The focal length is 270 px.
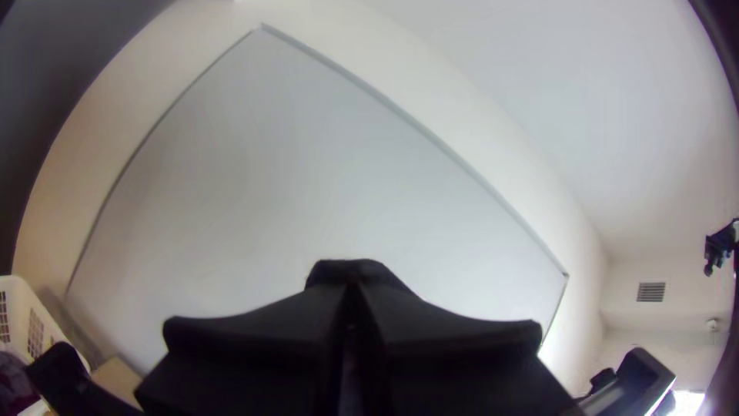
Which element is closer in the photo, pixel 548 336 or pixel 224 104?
pixel 224 104

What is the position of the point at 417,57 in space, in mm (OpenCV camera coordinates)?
(280, -652, 954)

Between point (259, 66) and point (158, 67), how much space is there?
44.3cm

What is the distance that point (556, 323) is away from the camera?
0.976 m

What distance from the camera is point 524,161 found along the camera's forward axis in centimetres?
101.8

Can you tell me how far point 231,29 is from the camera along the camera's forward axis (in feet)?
2.653

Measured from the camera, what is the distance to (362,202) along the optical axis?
826 mm

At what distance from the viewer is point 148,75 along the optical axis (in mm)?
714

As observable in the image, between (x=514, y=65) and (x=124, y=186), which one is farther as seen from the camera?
(x=514, y=65)

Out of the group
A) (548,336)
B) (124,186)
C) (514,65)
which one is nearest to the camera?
(124,186)

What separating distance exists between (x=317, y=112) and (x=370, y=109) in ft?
0.615

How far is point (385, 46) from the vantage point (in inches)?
36.48

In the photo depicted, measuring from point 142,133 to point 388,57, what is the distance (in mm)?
971

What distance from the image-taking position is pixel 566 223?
1.059 meters

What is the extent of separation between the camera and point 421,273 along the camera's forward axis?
83.8 centimetres

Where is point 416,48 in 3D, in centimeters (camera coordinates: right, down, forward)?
(28.1, -70.8, 96.0)

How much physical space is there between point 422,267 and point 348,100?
0.620 m
